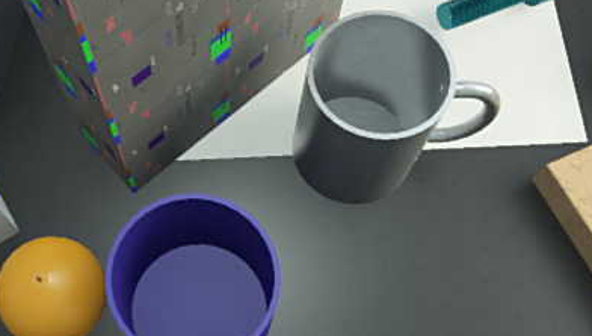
Operator: What distance is the mug at 198,292 from the camera at?
Robot: Somewhere near 0.475 metres.
Operator: What distance is point 151,330 from the camera at?
Robot: Somewhere near 0.463 metres.
Operator: What distance is point 281,5 from the camera at?
Robot: Somewhere near 0.447 metres.
Operator: What distance is point 444,320 from the camera at?
Robot: Somewhere near 0.487 metres.
Operator: What distance is point 280,20 from the camera at?
Robot: Somewhere near 0.462 metres.
Operator: What distance is point 410,64 from the camera at?
Robot: Somewhere near 0.471 metres.
Operator: Could you estimate how far point 296,227 is from the camera?
Robot: I'd estimate 0.501 metres.
